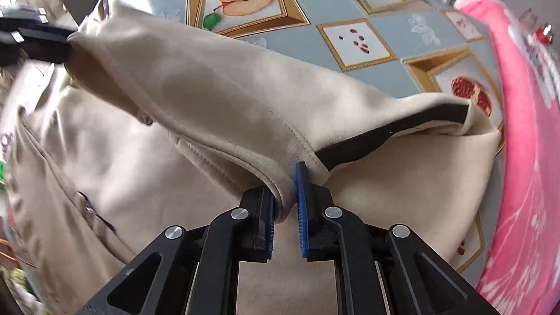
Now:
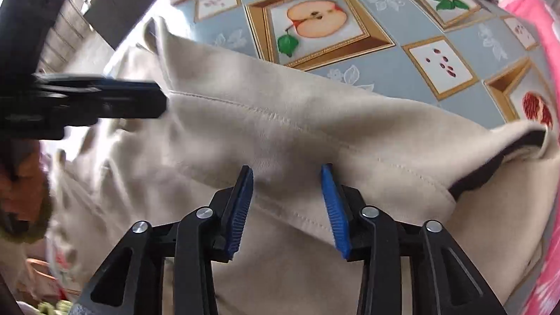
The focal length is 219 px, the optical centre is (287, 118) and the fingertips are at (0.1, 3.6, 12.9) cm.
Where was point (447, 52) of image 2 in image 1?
[365, 32]
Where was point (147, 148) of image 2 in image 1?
[84, 99]
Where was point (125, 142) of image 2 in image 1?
[70, 95]
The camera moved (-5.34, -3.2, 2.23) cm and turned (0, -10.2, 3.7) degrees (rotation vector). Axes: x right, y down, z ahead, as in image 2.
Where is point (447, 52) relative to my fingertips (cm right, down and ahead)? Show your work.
Same point in image 1: (365, 32)
Lens distortion: too large to triangulate
Depth by eye ≈ 18.3 cm
Right of the camera ≈ 17.5 cm
Down from the camera ≈ -7.3 cm
From the fingertips = (right, down, depth) − fingertips = (17.5, -7.3, 18.3) − (0.1, 3.6, 12.9) = (17.4, -10.9, 5.4) cm
Is that point where the fingertips would close? no
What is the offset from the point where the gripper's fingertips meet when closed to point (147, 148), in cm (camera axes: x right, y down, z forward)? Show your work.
Same point in image 1: (84, 99)
Lens distortion: too large to triangulate
Depth by eye ≈ 15.8 cm
Right of the camera ≈ -12.0 cm
Down from the camera ≈ 2.6 cm
From the fingertips = (right, down, depth) − fingertips = (-12.0, 2.6, 15.8) − (0.1, 3.6, 12.9) = (-12.1, -1.0, 2.9) cm
Is that point where the fingertips would close? no
